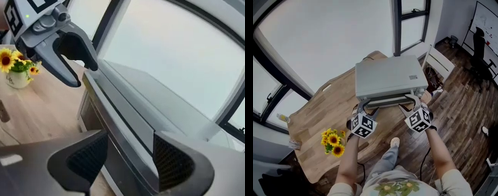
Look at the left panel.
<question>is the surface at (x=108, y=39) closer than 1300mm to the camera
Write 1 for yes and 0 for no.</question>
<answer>1</answer>
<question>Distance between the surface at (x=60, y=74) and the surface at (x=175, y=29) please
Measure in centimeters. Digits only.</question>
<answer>114.2</answer>
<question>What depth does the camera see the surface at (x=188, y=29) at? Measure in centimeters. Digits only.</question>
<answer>78.5</answer>
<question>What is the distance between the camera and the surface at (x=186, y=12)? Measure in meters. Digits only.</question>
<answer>0.724</answer>
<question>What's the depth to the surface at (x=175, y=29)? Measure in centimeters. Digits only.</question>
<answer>82.8</answer>
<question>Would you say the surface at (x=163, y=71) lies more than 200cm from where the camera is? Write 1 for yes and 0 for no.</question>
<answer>0</answer>
